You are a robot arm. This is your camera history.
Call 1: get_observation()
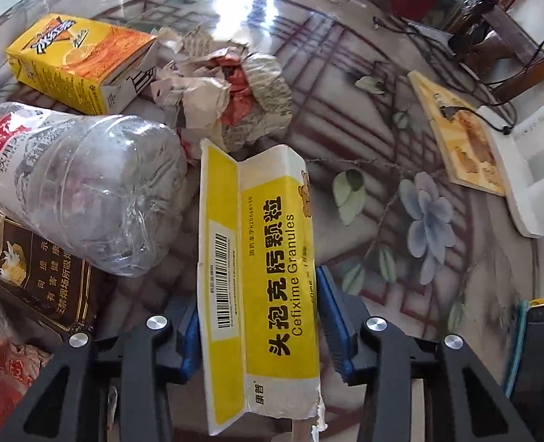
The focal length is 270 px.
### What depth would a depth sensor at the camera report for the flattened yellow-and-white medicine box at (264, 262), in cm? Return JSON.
{"result_cm": 10.7}

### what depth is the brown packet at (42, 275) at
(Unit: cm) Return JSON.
{"result_cm": 8.9}

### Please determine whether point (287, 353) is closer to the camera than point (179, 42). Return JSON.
{"result": true}

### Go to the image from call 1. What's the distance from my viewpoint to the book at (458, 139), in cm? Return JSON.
{"result_cm": 23.7}

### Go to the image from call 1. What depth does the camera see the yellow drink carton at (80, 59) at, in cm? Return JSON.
{"result_cm": 10.8}

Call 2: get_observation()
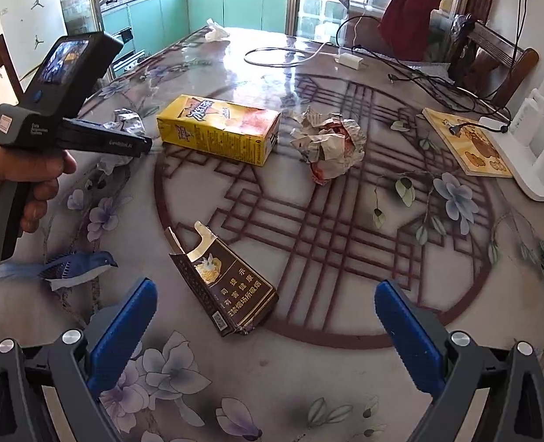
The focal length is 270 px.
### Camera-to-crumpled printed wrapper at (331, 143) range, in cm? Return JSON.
{"result_cm": 22.9}

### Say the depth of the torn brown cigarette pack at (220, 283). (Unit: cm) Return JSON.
{"result_cm": 19.3}

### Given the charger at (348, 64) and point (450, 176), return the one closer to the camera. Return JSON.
{"result": "point (450, 176)"}

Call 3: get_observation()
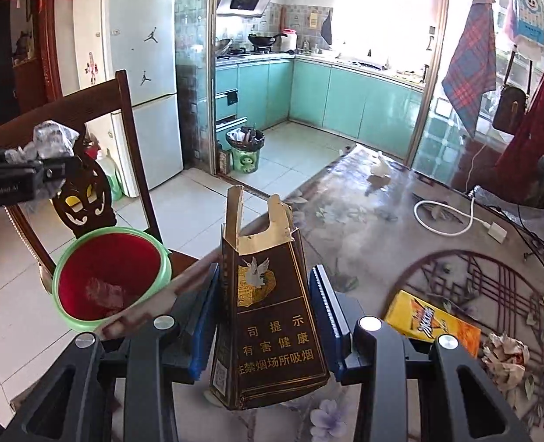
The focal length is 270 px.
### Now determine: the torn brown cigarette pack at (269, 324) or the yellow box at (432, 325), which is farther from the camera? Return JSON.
{"result": "yellow box"}

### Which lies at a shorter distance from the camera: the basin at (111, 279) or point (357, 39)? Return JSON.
{"result": "basin at (111, 279)"}

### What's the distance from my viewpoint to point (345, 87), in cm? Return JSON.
{"result_cm": 234.0}

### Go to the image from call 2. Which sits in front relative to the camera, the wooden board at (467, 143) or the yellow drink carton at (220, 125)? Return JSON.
{"result": "yellow drink carton"}

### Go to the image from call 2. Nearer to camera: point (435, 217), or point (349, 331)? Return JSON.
{"result": "point (349, 331)"}

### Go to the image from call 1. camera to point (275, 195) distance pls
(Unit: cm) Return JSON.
{"result_cm": 11.3}

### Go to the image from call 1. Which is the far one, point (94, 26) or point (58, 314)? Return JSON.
{"result": "point (94, 26)"}

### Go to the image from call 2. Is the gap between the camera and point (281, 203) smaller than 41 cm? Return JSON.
{"result": true}

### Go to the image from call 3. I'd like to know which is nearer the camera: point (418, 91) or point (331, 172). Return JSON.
{"result": "point (331, 172)"}

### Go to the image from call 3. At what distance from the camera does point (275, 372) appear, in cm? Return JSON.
{"result_cm": 9.3}

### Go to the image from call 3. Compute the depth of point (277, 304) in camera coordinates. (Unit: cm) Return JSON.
{"result_cm": 10.2}

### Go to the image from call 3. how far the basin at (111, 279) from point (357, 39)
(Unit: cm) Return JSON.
{"result_cm": 311.1}

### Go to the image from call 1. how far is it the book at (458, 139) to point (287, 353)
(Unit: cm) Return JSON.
{"result_cm": 28.3}

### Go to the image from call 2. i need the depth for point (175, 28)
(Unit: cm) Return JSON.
{"result_cm": 206.2}

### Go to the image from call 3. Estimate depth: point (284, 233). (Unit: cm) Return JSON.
{"result_cm": 11.5}

